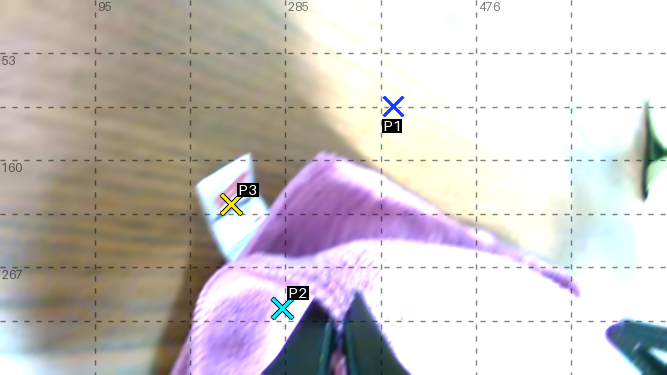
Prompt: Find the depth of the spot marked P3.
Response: About 0.130 meters.

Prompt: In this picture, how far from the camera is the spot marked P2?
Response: About 0.129 meters.

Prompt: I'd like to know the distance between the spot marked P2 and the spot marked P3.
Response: About 0.044 meters.

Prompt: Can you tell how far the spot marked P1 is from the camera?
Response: About 0.183 meters.

